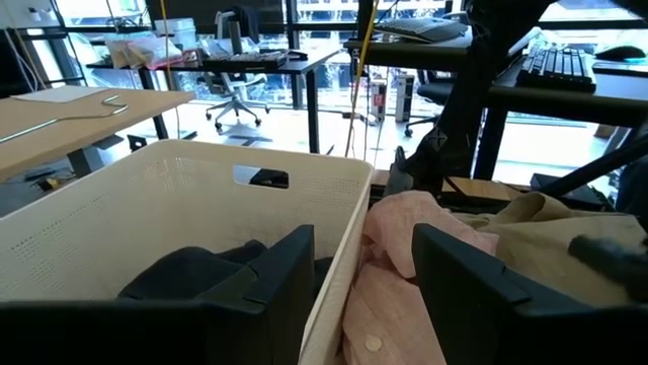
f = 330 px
Question: Checking: how far is the surface at (467,339) from the surface at (63,207) (meters)?
Answer: 0.386 meters

Question: Depth of the surface at (160,28) from the viewer (meters)?
Answer: 2.167 meters

Question: Let me know whether the surface at (570,247) is farther from the camera than 0.6 meters.
Answer: no

Question: The surface at (298,140) is further than the surface at (228,212) by how much (meters)?
Answer: 2.283 meters

